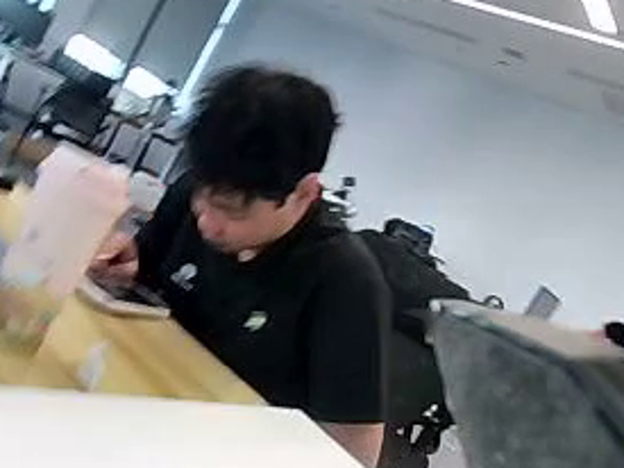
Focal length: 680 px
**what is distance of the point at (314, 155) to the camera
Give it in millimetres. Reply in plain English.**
The point at (314, 155) has a depth from the camera of 875 millimetres.

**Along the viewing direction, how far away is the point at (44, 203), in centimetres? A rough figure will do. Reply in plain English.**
In this image, the depth of the point at (44, 203) is roughly 56 centimetres.

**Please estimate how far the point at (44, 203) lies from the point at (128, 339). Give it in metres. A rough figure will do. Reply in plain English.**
In the real scene, the point at (44, 203) and the point at (128, 339) are separated by 0.24 metres, point to point.

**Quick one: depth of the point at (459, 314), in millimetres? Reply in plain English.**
The estimated depth of the point at (459, 314) from the camera is 93 millimetres.

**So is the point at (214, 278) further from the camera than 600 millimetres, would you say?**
yes

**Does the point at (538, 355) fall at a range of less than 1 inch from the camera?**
no

